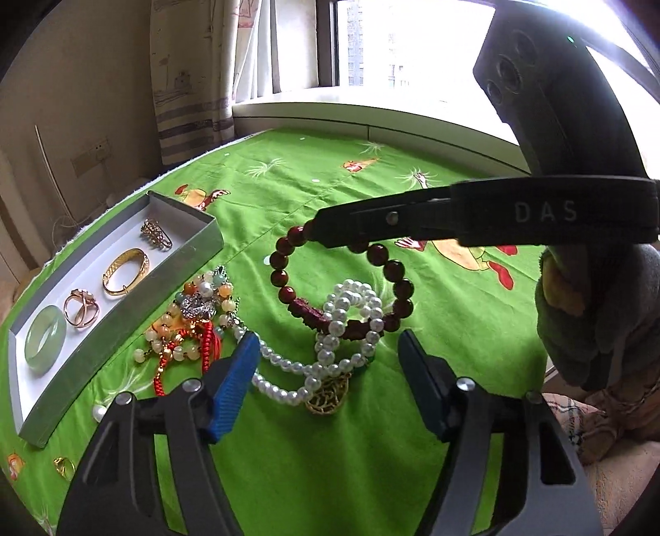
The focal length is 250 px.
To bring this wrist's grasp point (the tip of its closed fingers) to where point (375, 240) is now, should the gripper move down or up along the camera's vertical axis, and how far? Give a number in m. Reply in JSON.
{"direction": "up", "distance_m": 0.047}

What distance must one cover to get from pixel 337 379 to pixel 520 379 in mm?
125

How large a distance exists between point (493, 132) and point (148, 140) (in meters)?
1.169

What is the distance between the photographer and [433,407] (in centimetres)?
7.0

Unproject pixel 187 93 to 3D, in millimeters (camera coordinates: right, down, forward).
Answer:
(-445, -558, 558)

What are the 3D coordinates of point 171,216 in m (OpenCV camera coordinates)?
(-0.183, -0.064, 0.250)

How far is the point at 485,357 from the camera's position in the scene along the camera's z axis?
139 millimetres

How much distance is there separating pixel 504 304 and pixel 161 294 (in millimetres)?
276

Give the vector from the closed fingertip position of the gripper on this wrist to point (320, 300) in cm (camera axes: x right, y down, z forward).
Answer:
(-0.5, -1.4, 4.6)

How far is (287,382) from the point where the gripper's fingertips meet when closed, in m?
0.038

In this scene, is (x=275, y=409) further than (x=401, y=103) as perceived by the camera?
No

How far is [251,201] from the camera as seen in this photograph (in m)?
0.278

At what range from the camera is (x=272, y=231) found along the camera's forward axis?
233mm

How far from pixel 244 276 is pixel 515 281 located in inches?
9.23

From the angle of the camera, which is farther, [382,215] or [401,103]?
[401,103]

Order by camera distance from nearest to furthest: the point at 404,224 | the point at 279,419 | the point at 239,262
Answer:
1. the point at 404,224
2. the point at 279,419
3. the point at 239,262

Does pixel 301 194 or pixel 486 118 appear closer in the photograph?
pixel 301 194

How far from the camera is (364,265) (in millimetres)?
199

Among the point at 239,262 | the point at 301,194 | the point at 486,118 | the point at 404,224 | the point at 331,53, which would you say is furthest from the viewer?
the point at 331,53

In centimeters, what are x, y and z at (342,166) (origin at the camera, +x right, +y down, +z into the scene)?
(1.9, -14.6, 33.3)

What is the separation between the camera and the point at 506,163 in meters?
0.297

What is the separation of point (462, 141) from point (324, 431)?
419 millimetres

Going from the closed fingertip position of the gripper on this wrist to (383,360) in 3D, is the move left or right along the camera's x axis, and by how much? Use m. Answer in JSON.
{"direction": "right", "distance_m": 0.033}

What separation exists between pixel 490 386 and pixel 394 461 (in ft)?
0.250

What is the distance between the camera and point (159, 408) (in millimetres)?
62

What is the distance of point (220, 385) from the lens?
2.93 inches

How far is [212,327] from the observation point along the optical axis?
14.8 cm
